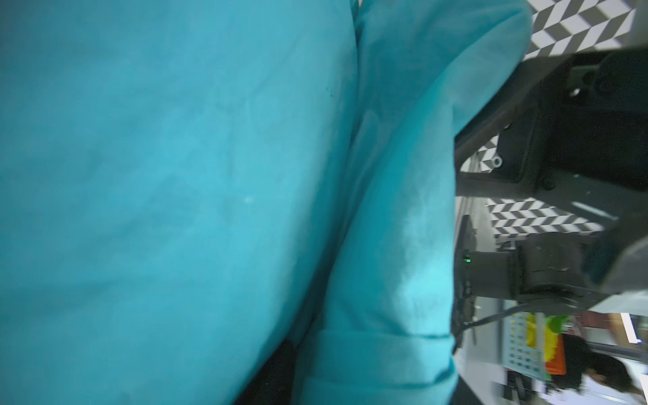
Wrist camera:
gripper-frame in-plane TCP move to the cloth at (187, 184) = left 4 cm, up 7 cm
